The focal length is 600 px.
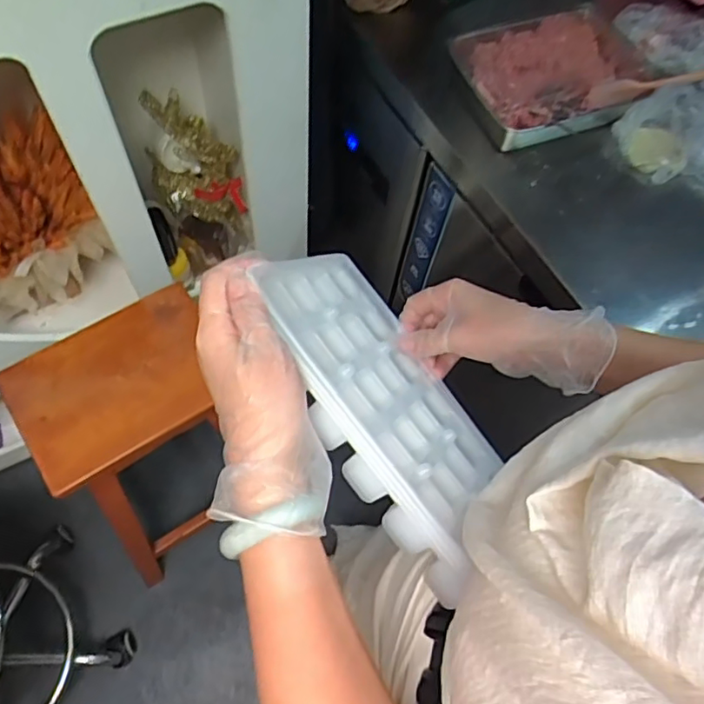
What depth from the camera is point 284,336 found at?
0.350m

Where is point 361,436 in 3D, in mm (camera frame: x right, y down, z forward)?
(6, 52, 362)

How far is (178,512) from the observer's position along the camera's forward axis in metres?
1.483

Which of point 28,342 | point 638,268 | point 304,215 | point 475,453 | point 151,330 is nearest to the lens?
point 475,453

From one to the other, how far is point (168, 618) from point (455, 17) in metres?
1.318

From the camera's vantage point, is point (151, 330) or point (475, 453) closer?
point (475, 453)

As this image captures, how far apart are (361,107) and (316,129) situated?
102mm

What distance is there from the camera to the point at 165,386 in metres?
0.909

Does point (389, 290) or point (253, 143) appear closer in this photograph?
point (253, 143)

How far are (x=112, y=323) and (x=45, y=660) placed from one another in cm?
71.0

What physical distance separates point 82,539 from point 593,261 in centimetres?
122.8

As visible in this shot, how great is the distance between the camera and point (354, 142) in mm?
1113

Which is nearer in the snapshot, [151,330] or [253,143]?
[151,330]

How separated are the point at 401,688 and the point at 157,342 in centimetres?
67.6

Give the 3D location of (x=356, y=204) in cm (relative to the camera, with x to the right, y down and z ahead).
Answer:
(1.0, -32.4, 131.9)

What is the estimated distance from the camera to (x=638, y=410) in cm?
29.8

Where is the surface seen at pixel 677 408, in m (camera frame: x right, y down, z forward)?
(0.153, 0.026, 0.281)

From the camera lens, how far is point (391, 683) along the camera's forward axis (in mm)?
419

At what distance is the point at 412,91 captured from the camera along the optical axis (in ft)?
2.870

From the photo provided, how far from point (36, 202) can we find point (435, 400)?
0.839 meters

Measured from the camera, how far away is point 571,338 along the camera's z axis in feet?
1.389

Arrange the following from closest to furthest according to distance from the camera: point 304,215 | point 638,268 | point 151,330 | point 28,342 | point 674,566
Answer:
point 674,566
point 638,268
point 151,330
point 28,342
point 304,215

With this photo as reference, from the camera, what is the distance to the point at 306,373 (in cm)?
35.2
